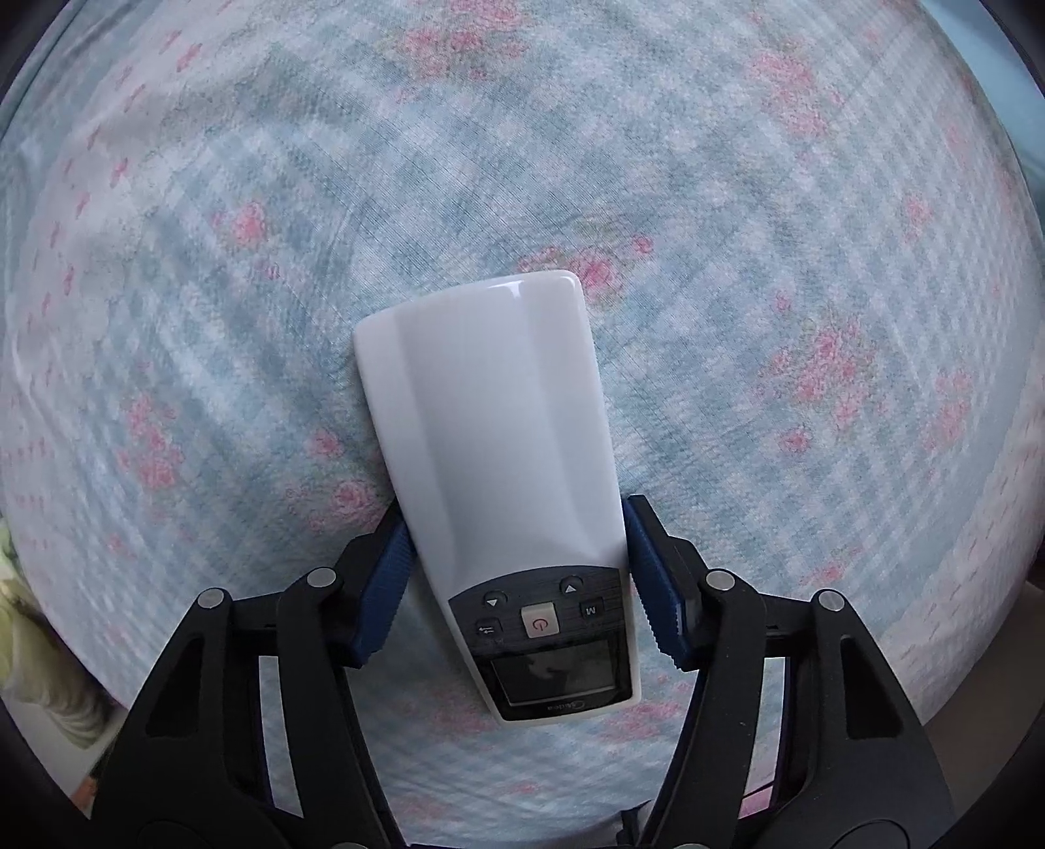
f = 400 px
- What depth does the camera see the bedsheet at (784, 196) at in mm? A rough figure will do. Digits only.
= 83
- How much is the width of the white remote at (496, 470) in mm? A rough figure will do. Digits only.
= 48
